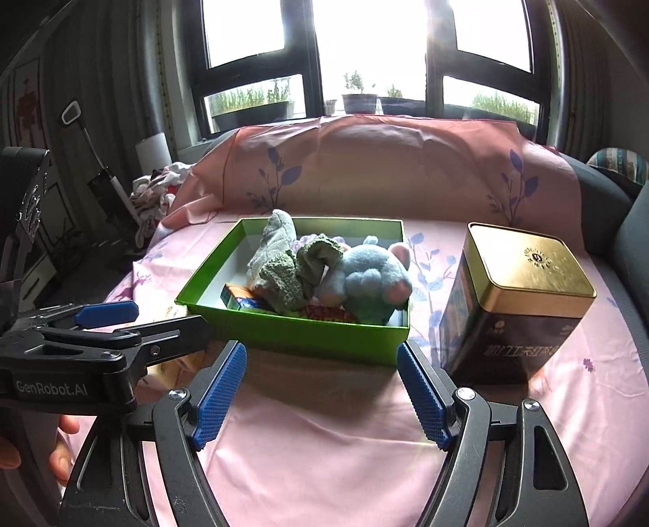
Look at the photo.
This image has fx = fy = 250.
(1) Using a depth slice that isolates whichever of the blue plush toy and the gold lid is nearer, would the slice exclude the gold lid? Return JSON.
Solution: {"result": "no"}
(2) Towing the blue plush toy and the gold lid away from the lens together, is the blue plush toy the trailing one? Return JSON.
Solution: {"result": "no"}
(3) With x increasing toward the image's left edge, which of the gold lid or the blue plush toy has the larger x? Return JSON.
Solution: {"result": "the blue plush toy"}
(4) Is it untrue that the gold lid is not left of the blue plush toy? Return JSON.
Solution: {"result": "no"}
